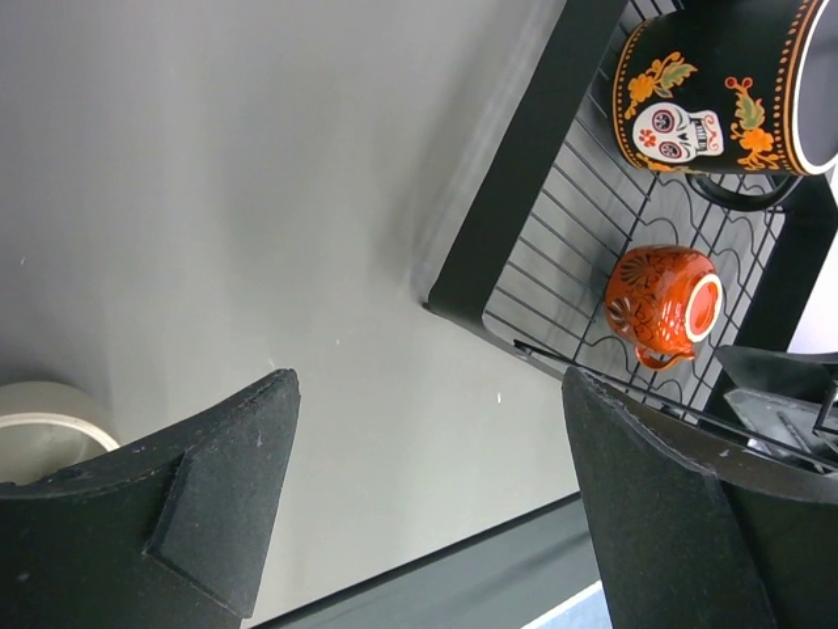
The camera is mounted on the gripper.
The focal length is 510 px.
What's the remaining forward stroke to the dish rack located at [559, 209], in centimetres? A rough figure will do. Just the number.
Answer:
20
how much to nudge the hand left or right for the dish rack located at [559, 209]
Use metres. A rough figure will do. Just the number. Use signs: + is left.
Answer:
-0.09
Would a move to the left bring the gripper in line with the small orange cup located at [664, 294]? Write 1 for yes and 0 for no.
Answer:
0
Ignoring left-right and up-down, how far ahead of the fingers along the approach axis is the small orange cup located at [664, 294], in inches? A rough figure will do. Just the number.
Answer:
6
